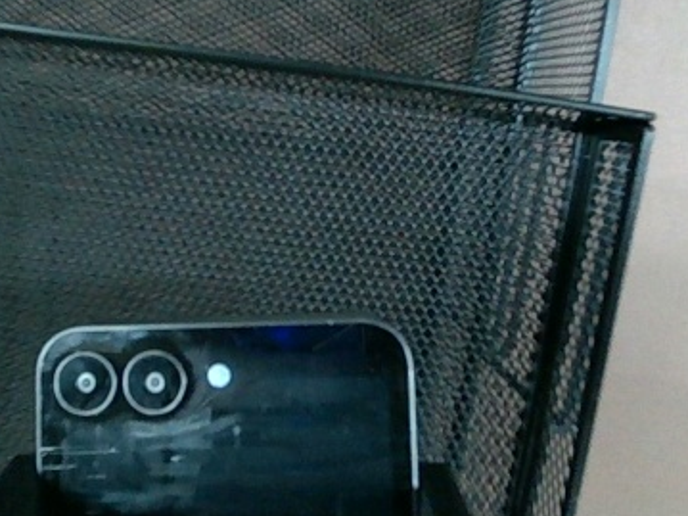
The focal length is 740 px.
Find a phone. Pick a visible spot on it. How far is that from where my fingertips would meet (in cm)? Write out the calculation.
Where the fingertips would meet: at (237, 490), depth ≈ 16.4 cm
Phone: at (229, 467), depth ≈ 13.9 cm
Ahead = object depth - fingertip depth = 13.9 - 16.4 = -2.5 cm
Right of the fingertips ≈ 0.0 cm
Down from the fingertips ≈ -1.3 cm
Straight-line distance = sqrt(ahead^2 + right^2 + down^2) = sqrt((-2.5)^2 + 0.0^2 + (-1.3)^2) = 2.8 cm
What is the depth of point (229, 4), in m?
0.312
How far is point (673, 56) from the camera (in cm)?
32.7
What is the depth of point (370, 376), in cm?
14.1
